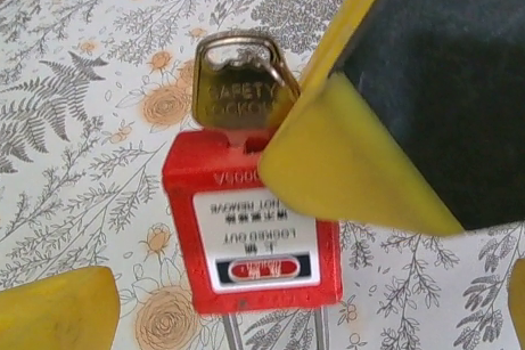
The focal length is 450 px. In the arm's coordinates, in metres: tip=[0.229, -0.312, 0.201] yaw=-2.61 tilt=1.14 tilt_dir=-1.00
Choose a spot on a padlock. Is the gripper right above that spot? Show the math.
Padlock: pixel (255, 255)
Spot straight below the gripper: (316, 313)
Gap right in the image ≈ -0.014 m
Gap up in the image ≈ 0.009 m
Image right, in the arm's axes = (cos(yaw), sin(yaw)) = (cos(-2.61), sin(-2.61)) = (-0.862, -0.507)
Image up, in the arm's axes = (-sin(yaw), cos(yaw)) = (0.507, -0.862)
Move = gap right · image right + gap up · image up = -0.014 · (-0.862, -0.507) + 0.009 · (0.507, -0.862) = (0.017, -0.001) m
Target = tip + move = (0.229, -0.312) + (0.017, -0.001) = (0.246, -0.313) m
Distance to move = √(0.017² + (-0.001)²) = 0.017 m
Lined up (within 0.02 m)? 0.017 < 0.02, so yes
